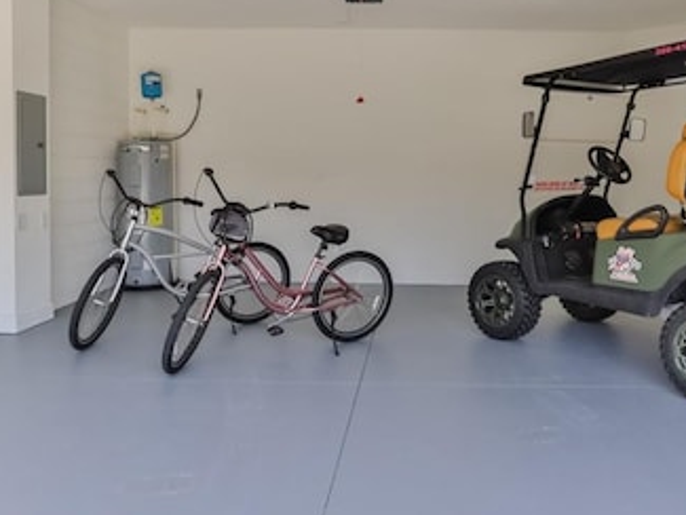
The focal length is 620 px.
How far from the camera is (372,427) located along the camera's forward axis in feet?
9.52

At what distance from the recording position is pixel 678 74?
3778 mm

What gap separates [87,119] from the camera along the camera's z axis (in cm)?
575

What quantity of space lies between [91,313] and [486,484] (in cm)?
323

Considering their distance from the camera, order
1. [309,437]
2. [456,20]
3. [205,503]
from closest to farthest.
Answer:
[205,503] → [309,437] → [456,20]

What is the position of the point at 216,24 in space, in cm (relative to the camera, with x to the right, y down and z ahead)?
(-123, -234, 620)

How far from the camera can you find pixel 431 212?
6.40 m

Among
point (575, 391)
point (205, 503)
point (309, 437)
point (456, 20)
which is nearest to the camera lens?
point (205, 503)

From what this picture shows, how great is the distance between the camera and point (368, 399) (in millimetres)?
3260

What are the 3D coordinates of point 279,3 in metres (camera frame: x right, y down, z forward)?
(-0.53, -2.21, 5.29)

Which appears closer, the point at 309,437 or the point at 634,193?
the point at 309,437

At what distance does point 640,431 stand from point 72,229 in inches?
187

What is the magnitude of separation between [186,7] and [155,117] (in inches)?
53.5

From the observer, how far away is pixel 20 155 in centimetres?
464

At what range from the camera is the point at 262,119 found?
6.48 m

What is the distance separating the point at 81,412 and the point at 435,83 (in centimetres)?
455

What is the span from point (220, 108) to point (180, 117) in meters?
0.42

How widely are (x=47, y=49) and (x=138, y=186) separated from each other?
5.15 feet

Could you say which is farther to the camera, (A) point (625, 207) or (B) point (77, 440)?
(A) point (625, 207)

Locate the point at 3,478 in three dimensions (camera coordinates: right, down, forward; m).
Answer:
(-1.25, 0.82, 2.54)

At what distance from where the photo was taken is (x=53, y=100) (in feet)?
17.3

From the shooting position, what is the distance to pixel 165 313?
5350mm

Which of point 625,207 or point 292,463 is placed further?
point 625,207
